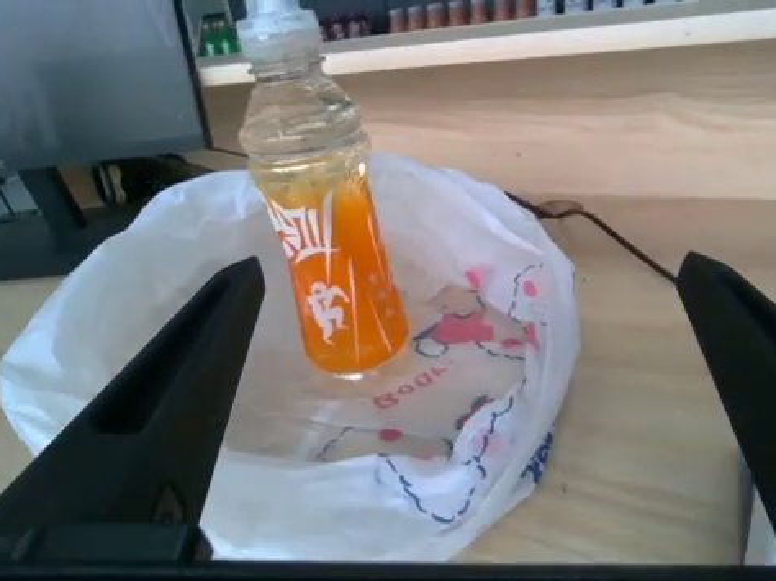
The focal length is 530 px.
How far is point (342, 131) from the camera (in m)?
0.29
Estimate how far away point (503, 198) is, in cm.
40.1
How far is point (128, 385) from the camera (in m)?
0.08
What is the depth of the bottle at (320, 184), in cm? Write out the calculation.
Physical span ≈ 6.2 cm
Endpoints: (263, 202), (367, 170)
Span in the image = √((367 − 263)² + (202 − 170)²) = 109 px
Distance = focal length × physical span / span in the image = 530 × 6.2 / 109 = 30.1 cm
